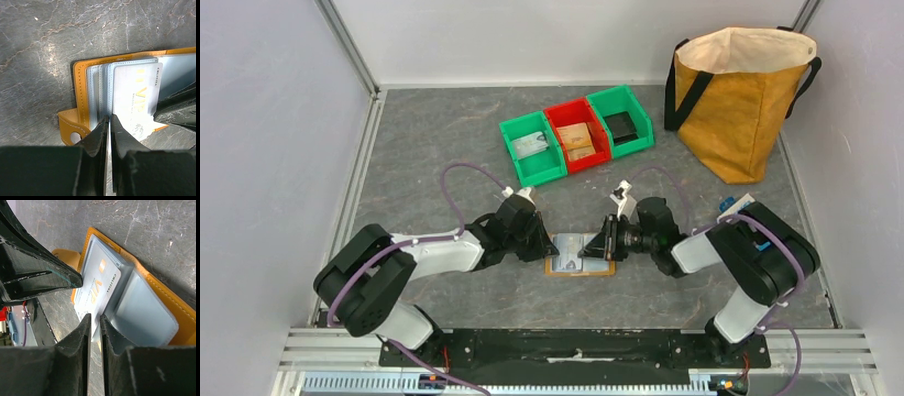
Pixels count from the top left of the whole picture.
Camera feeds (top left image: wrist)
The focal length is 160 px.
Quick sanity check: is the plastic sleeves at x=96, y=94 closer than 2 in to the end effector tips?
yes
